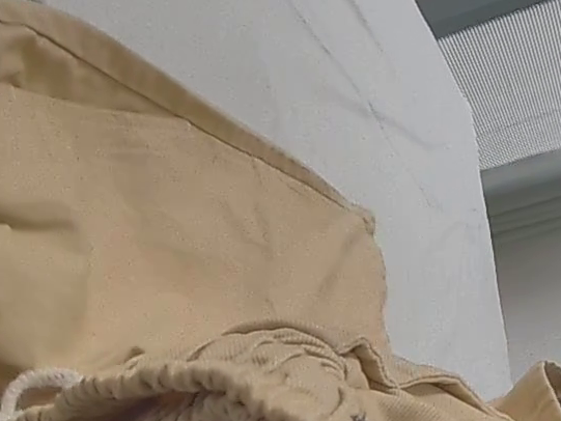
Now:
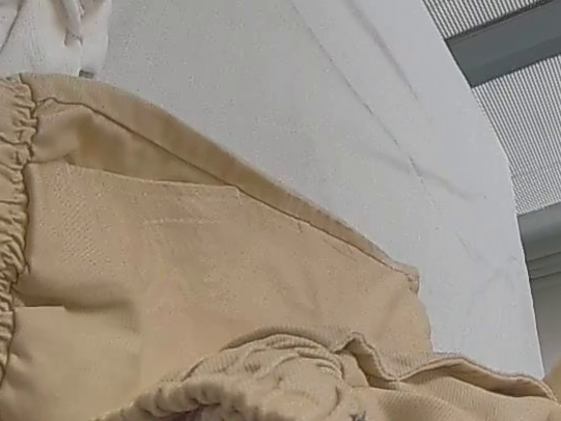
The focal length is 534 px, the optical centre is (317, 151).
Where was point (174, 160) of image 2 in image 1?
[123, 89]
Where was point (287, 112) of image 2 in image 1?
[243, 50]
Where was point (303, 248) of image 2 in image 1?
[255, 184]
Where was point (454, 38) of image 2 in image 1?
out of view
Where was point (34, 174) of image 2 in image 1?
out of view
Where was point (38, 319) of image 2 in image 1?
out of view
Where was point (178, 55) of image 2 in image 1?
out of view
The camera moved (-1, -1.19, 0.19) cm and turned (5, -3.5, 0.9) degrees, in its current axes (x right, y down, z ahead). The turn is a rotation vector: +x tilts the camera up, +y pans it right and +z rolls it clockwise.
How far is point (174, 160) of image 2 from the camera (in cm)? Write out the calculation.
In image 1: (123, 89)
Lens distortion: too large to triangulate
Depth: about 27.0 cm
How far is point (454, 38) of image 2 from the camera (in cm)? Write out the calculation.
In image 1: out of view, so can't triangulate
Depth: about 151.2 cm
